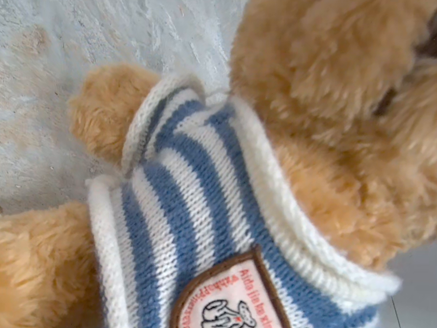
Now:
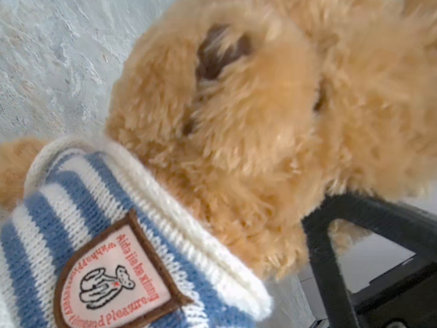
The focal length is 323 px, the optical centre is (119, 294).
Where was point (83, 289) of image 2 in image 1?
moved
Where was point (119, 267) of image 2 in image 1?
moved
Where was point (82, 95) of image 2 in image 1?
[162, 50]
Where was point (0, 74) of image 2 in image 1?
[92, 21]
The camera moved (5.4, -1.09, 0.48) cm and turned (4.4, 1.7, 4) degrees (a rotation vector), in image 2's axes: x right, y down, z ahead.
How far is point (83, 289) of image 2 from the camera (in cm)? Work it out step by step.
Same point in image 1: it moved, so can't triangulate
Estimated depth ~ 9.4 cm
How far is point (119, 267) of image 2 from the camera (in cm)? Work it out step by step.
Same point in image 1: it moved, so can't triangulate
Estimated depth ~ 9.4 cm
